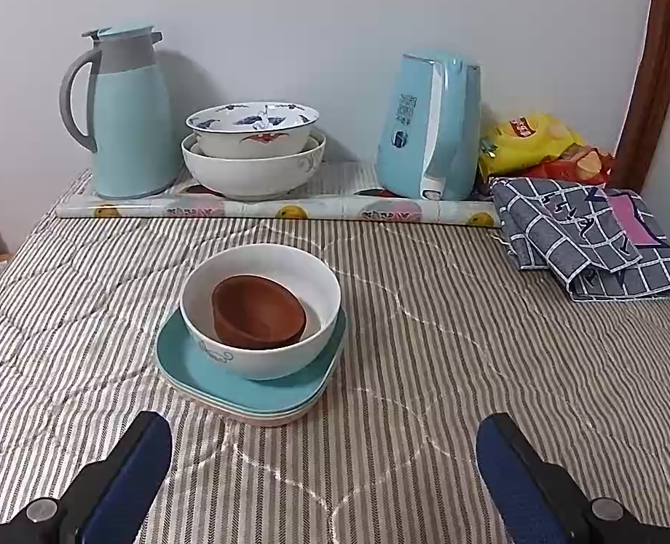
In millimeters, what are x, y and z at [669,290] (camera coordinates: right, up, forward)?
(458, -17, 488)

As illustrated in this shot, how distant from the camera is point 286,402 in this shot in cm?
31.8

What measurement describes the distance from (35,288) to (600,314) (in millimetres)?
650

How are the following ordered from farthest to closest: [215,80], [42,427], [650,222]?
[215,80], [650,222], [42,427]

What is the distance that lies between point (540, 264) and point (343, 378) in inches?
11.61

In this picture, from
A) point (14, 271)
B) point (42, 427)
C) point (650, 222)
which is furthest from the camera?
point (650, 222)

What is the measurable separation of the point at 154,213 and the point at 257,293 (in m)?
0.27

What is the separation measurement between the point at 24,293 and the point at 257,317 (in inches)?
11.81

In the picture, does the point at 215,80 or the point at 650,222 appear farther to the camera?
the point at 215,80

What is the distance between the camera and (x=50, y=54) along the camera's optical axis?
1.845ft

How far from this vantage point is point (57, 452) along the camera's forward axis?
0.28 metres

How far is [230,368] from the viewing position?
1.009 feet

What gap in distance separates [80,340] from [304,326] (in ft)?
0.73

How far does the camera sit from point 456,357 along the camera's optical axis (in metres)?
0.40

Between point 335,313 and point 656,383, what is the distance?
360mm

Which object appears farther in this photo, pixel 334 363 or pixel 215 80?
pixel 215 80

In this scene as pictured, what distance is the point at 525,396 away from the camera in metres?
0.36

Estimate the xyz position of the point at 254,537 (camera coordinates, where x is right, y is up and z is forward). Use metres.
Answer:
(-0.052, -0.172, 0.252)

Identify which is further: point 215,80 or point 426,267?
point 215,80

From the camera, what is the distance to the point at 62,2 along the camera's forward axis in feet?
1.69

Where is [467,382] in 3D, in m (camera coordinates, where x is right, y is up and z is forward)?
(0.116, -0.095, 0.370)

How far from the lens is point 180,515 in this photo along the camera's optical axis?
0.845ft

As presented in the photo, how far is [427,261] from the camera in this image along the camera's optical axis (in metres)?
0.51
